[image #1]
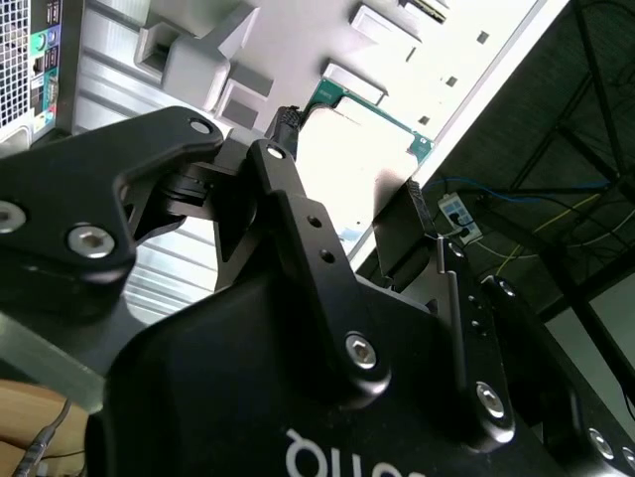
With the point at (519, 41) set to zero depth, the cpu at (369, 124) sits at -18cm.
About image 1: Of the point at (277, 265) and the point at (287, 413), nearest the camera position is the point at (287, 413).
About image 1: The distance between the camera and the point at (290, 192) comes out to 10cm.
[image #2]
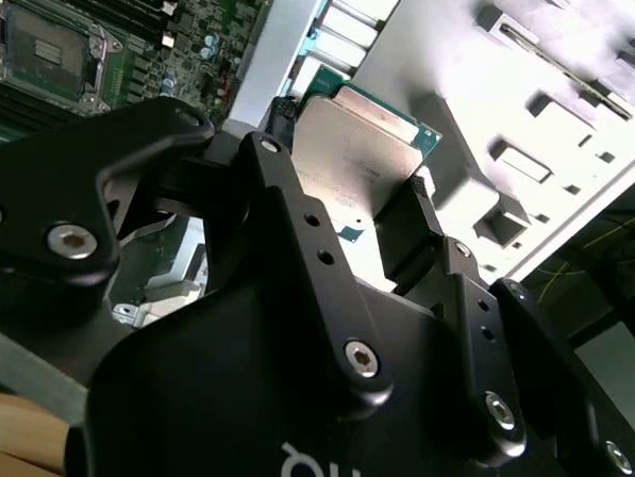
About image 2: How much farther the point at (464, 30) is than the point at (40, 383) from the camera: 26cm.
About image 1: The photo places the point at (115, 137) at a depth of 9cm.
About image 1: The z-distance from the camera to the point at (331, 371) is 6cm.
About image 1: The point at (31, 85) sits 30cm from the camera.
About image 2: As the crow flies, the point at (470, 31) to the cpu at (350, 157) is 24cm.
